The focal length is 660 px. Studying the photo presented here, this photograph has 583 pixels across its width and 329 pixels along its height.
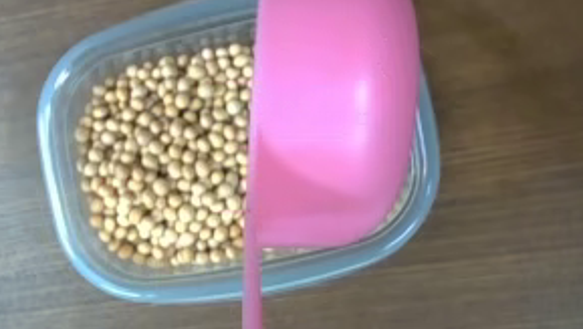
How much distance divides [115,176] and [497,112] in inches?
7.34

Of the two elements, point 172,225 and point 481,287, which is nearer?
point 172,225

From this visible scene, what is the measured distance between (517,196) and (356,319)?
100 millimetres

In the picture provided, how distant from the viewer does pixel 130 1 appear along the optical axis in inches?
13.50

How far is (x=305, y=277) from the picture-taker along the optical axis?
0.265 metres

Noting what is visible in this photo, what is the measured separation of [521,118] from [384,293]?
0.110m

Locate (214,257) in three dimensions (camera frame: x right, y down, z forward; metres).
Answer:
(-0.034, 0.040, 0.282)

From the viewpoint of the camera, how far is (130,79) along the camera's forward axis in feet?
0.935

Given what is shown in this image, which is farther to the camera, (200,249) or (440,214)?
(440,214)

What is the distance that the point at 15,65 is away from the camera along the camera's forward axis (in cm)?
34.6

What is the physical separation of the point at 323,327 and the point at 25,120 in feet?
0.632

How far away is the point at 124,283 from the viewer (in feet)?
0.872

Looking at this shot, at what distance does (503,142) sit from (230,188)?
0.460 ft

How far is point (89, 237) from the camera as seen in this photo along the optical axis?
0.276 metres

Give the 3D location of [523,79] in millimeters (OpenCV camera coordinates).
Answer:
(113, -41, 328)

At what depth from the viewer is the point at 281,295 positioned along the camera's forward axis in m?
0.334

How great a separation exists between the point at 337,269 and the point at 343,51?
0.157 metres

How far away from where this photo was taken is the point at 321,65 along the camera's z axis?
0.120 meters

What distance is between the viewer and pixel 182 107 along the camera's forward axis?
0.284 m

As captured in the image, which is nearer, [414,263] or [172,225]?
[172,225]

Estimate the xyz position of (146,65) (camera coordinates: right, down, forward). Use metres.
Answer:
(-0.064, -0.043, 0.286)
